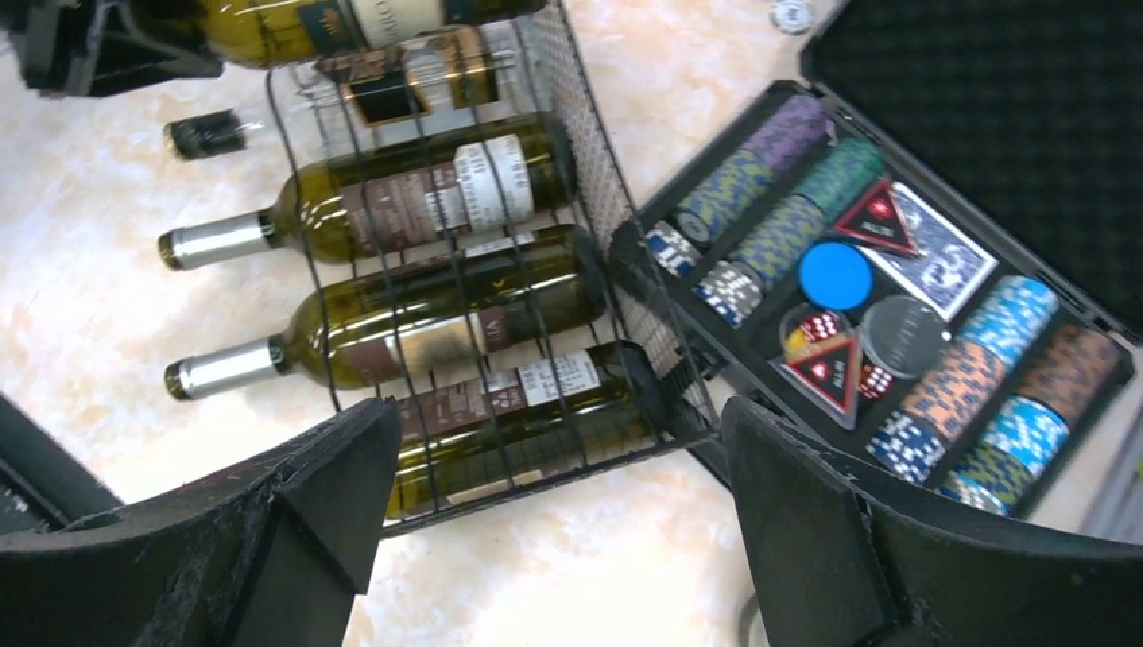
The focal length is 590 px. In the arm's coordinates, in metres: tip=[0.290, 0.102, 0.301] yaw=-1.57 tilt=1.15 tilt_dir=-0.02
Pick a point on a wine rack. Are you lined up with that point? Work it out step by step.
Wine rack: pixel (561, 457)
Going straight down, the gripper lands at: (547, 461)
Gap right in the image: about 0.008 m
Gap up in the image: about 0.002 m
Image right, in the arm's axes = (cos(yaw), sin(yaw)) = (cos(-1.57), sin(-1.57)) = (0.001, -1.000)
Image up, in the arm's axes = (-sin(yaw), cos(yaw)) = (1.000, 0.001)
Move = gap right * image right + gap up * image up = 0.008 * (0.001, -1.000) + 0.002 * (1.000, 0.001) = (0.002, -0.008) m
Target = tip + move = (0.290, 0.102) + (0.002, -0.008) = (0.292, 0.094) m
Length of the move = sqrt(0.002^2 + (-0.008)^2) = 0.008 m
Lined up (within 0.02 m)? 0.008 < 0.02, so yes
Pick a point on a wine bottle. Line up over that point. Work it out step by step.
Wine bottle: pixel (502, 303)
Going straight down, the gripper lands at: (547, 461)
Gap right in the image: about -0.031 m
Gap up in the image: about 0.100 m
Image right, in the arm's axes = (cos(yaw), sin(yaw)) = (cos(-1.57), sin(-1.57)) = (0.001, -1.000)
Image up, in the arm's axes = (-sin(yaw), cos(yaw)) = (1.000, 0.001)
Move = gap right * image right + gap up * image up = -0.031 * (0.001, -1.000) + 0.100 * (1.000, 0.001) = (0.100, 0.031) m
Target = tip + move = (0.290, 0.102) + (0.100, 0.031) = (0.390, 0.133) m
Length of the move = sqrt(0.100^2 + 0.031^2) = 0.105 m
Already lined up (within 0.02 m)? 0.105 >= 0.02, so no
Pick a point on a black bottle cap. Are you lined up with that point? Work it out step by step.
Black bottle cap: pixel (204, 135)
Going straight down, the gripper lands at: (547, 461)
Gap right in the image: about -0.252 m
Gap up in the image: about 0.228 m
Image right, in the arm's axes = (cos(yaw), sin(yaw)) = (cos(-1.57), sin(-1.57)) = (0.001, -1.000)
Image up, in the arm's axes = (-sin(yaw), cos(yaw)) = (1.000, 0.001)
Move = gap right * image right + gap up * image up = -0.252 * (0.001, -1.000) + 0.228 * (1.000, 0.001) = (0.228, 0.252) m
Target = tip + move = (0.290, 0.102) + (0.228, 0.252) = (0.518, 0.354) m
Length of the move = sqrt(0.228^2 + 0.252^2) = 0.340 m
Lined up (within 0.02 m)? 0.340 >= 0.02, so no
